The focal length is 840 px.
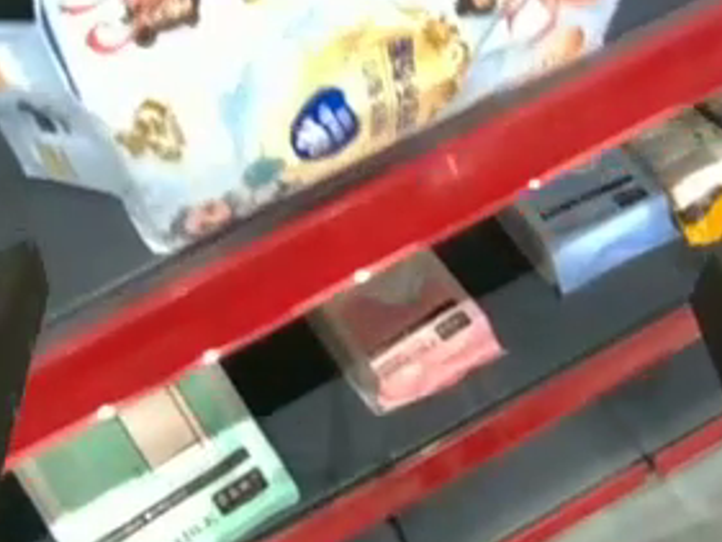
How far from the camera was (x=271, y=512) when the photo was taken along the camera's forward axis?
0.67 metres

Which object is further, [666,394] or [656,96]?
[666,394]

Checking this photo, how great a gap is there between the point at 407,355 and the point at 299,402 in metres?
0.11

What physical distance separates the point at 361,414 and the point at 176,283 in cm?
42.7

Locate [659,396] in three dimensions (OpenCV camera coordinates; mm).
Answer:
(395, 170, 1139)

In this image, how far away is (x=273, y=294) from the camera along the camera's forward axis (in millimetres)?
339

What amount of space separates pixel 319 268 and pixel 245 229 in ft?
0.12

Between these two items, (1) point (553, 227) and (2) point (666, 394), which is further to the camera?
(2) point (666, 394)

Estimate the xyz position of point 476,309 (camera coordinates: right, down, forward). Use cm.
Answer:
(9.7, 3.4, 72.3)

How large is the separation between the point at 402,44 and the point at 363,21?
0.02 meters

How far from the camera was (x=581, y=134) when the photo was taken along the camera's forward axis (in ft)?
1.21

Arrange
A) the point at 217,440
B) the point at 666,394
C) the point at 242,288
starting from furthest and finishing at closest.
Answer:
1. the point at 666,394
2. the point at 217,440
3. the point at 242,288

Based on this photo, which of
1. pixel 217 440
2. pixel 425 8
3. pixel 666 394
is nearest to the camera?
pixel 425 8

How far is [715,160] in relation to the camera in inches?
30.72

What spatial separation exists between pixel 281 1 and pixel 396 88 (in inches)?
2.32

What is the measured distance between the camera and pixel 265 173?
0.936 ft

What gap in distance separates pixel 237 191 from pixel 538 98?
0.449 ft

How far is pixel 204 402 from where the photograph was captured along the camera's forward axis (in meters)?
0.67

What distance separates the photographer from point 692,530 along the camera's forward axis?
3.756 ft

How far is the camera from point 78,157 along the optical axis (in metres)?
0.29

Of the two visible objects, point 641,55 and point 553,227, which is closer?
point 641,55

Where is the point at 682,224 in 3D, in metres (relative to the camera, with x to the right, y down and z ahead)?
(0.291, -0.041, 0.787)

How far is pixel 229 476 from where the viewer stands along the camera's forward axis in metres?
0.66
